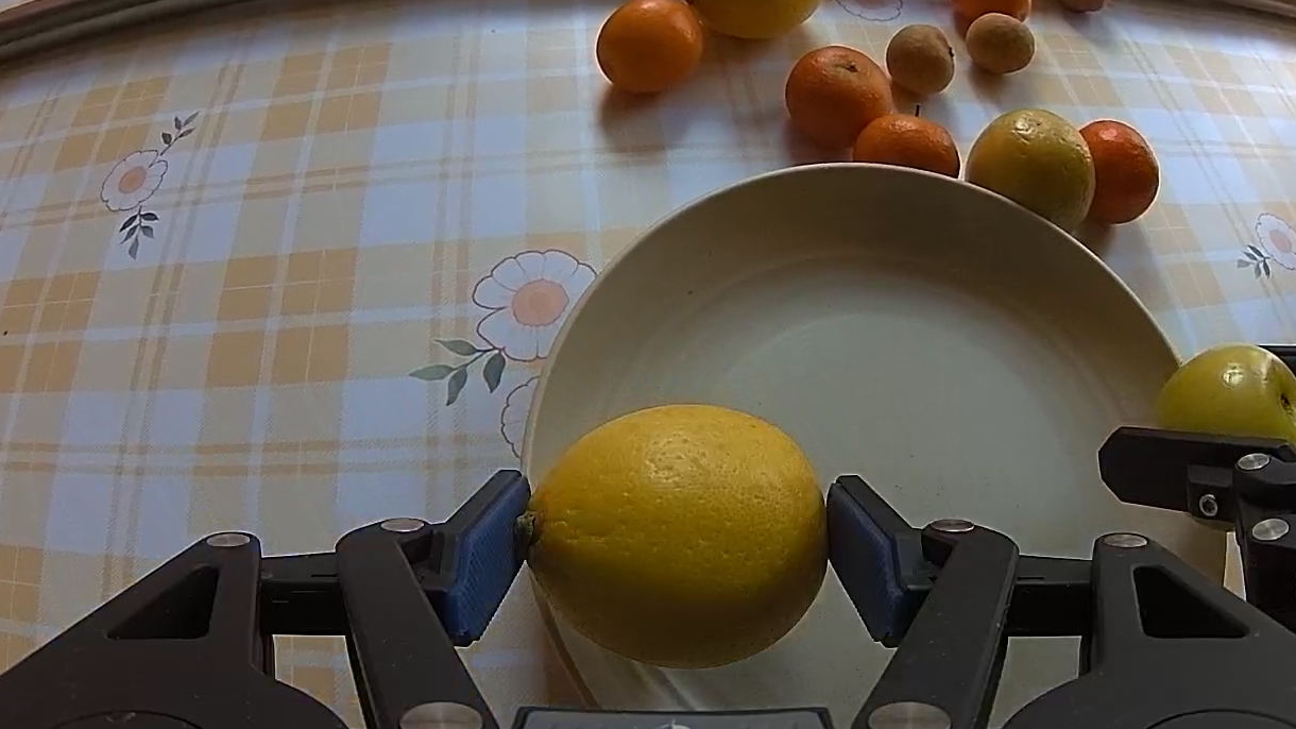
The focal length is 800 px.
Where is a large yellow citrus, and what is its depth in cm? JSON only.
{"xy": [680, 524], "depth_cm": 12.9}
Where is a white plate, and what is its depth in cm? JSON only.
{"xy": [940, 346], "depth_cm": 23.8}
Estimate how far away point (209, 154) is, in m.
0.267
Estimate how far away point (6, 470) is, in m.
0.193
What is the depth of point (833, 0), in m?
0.335
